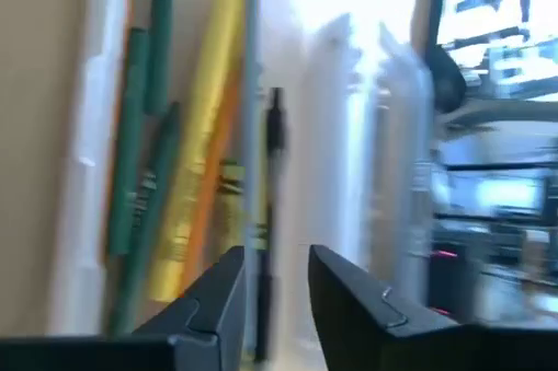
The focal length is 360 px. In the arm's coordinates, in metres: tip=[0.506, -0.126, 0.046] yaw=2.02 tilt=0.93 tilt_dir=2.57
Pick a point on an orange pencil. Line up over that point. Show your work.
Orange pencil: pixel (228, 108)
Spot straight below the gripper: (192, 252)
Offset right in the picture ≈ 0.013 m
Offset up in the picture ≈ 0.058 m
Picture right, in the arm's axes = (cos(yaw), sin(yaw)) = (cos(2.02), sin(2.02)) = (-0.434, 0.901)
Picture up, in the arm's axes = (-sin(yaw), cos(yaw)) = (-0.901, -0.434)
Move = offset right · picture right + offset up · picture up = 0.013 · (-0.434, 0.901) + 0.058 · (-0.901, -0.434) = (-0.058, -0.013) m
Target = tip + move = (0.506, -0.126) + (-0.058, -0.013) = (0.448, -0.139) m
Length of the move = √((-0.058)² + (-0.013)²) = 0.059 m
Lined up before moving (within 0.02 m)? 0.059 ≥ 0.02, so no
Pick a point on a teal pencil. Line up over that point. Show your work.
Teal pencil: pixel (162, 162)
Spot straight below the gripper: (192, 252)
Offset right in the picture ≈ -0.015 m
Offset up in the picture ≈ 0.033 m
Picture right, in the arm's axes = (cos(yaw), sin(yaw)) = (cos(2.02), sin(2.02)) = (-0.434, 0.901)
Picture up, in the arm's axes = (-sin(yaw), cos(yaw)) = (-0.901, -0.434)
Move = offset right · picture right + offset up · picture up = -0.015 · (-0.434, 0.901) + 0.033 · (-0.901, -0.434) = (-0.023, -0.028) m
Target = tip + move = (0.506, -0.126) + (-0.023, -0.028) = (0.483, -0.154) m
Length of the move = √((-0.023)² + (-0.028)²) = 0.036 m
Lined up before moving (within 0.02 m)? 0.036 ≥ 0.02, so no
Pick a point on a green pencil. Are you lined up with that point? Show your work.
Green pencil: pixel (131, 124)
Spot straight below the gripper: (192, 252)
Offset right in the picture ≈ -0.029 m
Offset up in the picture ≈ 0.044 m
Picture right, in the arm's axes = (cos(yaw), sin(yaw)) = (cos(2.02), sin(2.02)) = (-0.434, 0.901)
Picture up, in the arm's axes = (-sin(yaw), cos(yaw)) = (-0.901, -0.434)
Move = offset right · picture right + offset up · picture up = -0.029 · (-0.434, 0.901) + 0.044 · (-0.901, -0.434) = (-0.027, -0.045) m
Target = tip + move = (0.506, -0.126) + (-0.027, -0.045) = (0.479, -0.171) m
Length of the move = √((-0.027)² + (-0.045)²) = 0.052 m
Lined up (within 0.02 m)? 0.052 ≥ 0.02, so no
